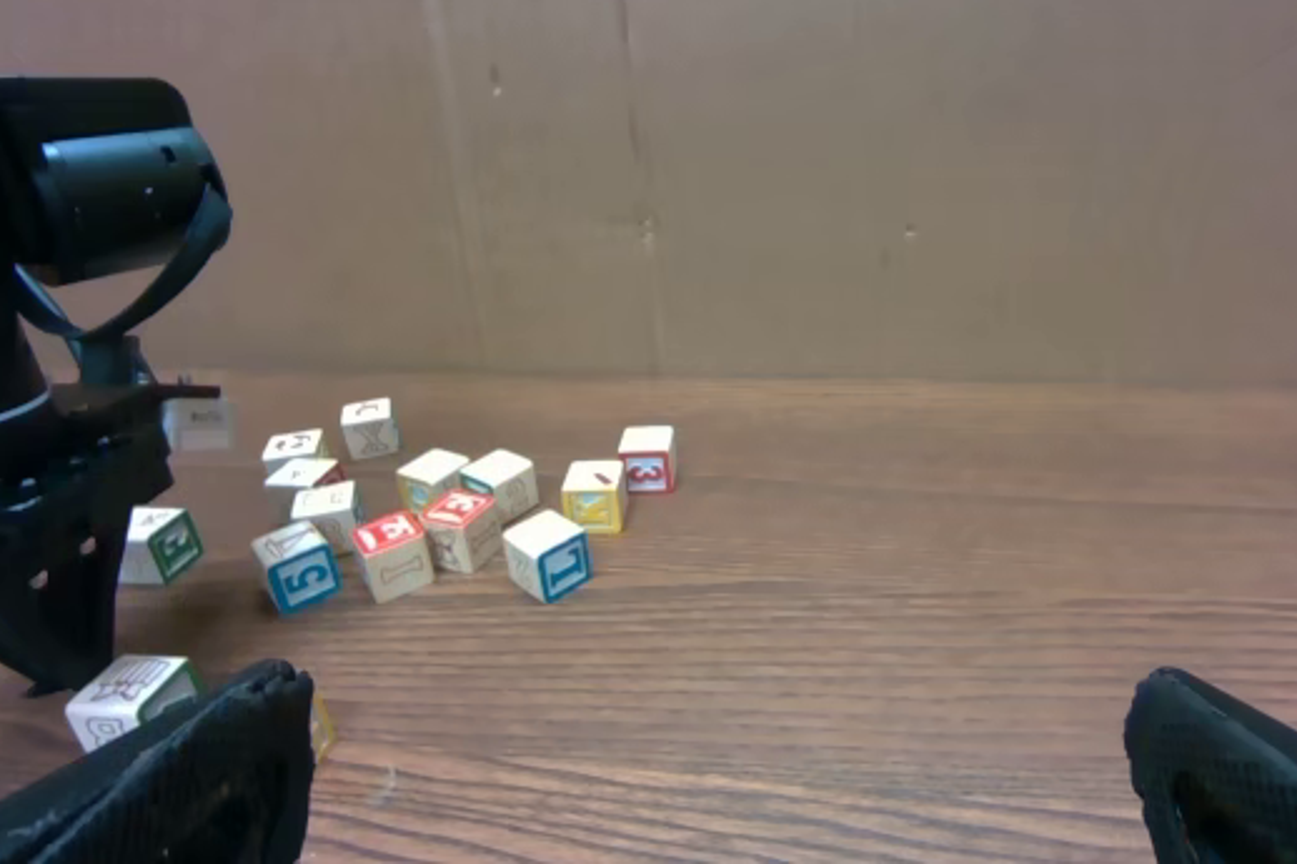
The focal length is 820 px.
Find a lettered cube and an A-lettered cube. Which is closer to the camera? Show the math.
Lettered cube: at (594, 477), depth ≈ 45.1 cm
A-lettered cube: at (389, 539), depth ≈ 40.4 cm
Comparison: 40.4 < 45.1
Closer: A-lettered cube
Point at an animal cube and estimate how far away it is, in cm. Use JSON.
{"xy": [143, 684], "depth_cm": 32.0}
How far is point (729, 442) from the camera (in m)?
0.547
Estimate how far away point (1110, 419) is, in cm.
54.6
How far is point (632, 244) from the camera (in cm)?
60.7
